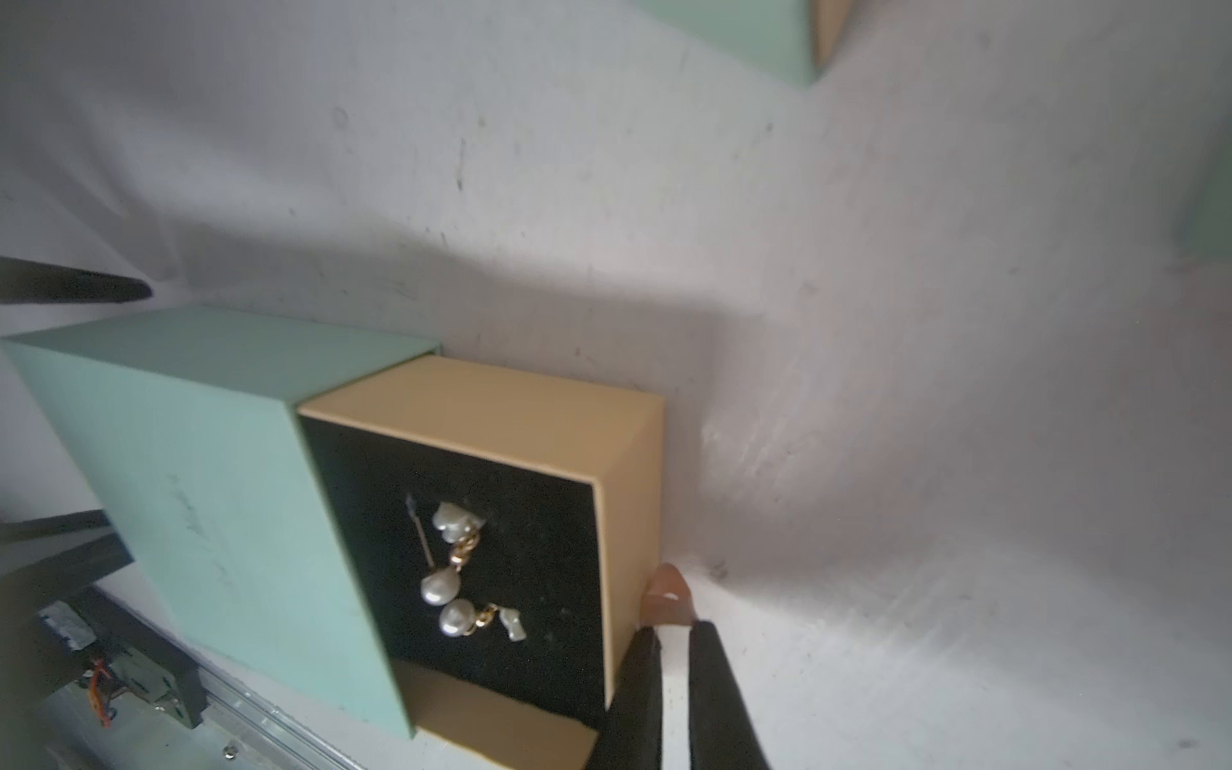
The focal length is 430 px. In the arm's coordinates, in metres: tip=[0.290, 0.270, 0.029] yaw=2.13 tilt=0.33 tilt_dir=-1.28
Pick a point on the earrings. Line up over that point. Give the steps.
Earrings: at (453, 586)
Going straight down, the gripper lands at: (659, 623)
Gap right in the picture: about -0.056 m
Gap up in the picture: about -0.005 m (measured in the arm's xy plane; from this camera angle, the point appears above the landing spot)
Picture right, in the arm's axes = (cos(yaw), sin(yaw)) = (cos(2.13), sin(2.13)) = (-0.531, 0.848)
Picture up, in the arm's axes = (-sin(yaw), cos(yaw)) = (-0.848, -0.531)
Move = gap right * picture right + gap up * picture up = -0.056 * (-0.531, 0.848) + (-0.005) * (-0.848, -0.531) = (0.034, -0.045) m
Goal = tip + move = (0.290, 0.270) + (0.034, -0.045) = (0.324, 0.225) m
Distance to move = sqrt(0.034^2 + (-0.045)^2) = 0.056 m
Lined up before the move (within 0.02 m)? 0.056 >= 0.02, so no
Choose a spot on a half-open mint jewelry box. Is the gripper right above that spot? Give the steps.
Half-open mint jewelry box: at (199, 480)
Going straight down, the gripper lands at: (659, 623)
Gap right in the picture: about -0.108 m
Gap up in the picture: about 0.026 m
Picture right, in the arm's axes = (cos(yaw), sin(yaw)) = (cos(2.13), sin(2.13)) = (-0.531, 0.848)
Picture up, in the arm's axes = (-sin(yaw), cos(yaw)) = (-0.848, -0.531)
Move = gap right * picture right + gap up * picture up = -0.108 * (-0.531, 0.848) + 0.026 * (-0.848, -0.531) = (0.035, -0.105) m
Goal = tip + move = (0.290, 0.270) + (0.035, -0.105) = (0.325, 0.165) m
Distance to move = sqrt(0.035^2 + (-0.105)^2) = 0.111 m
Lined up (within 0.02 m)? 0.111 >= 0.02, so no
